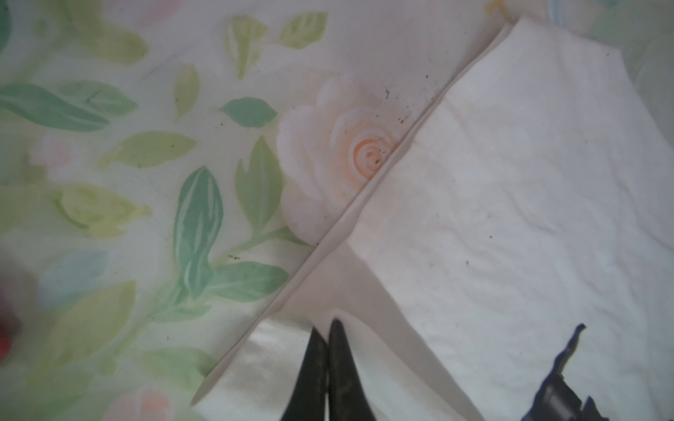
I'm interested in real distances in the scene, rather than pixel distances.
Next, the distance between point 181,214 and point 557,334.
It comes to 27.5 cm.
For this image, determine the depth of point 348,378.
Somewhere near 6.6 cm.
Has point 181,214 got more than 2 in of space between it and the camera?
Yes
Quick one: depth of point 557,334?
Close to 18.2 cm.
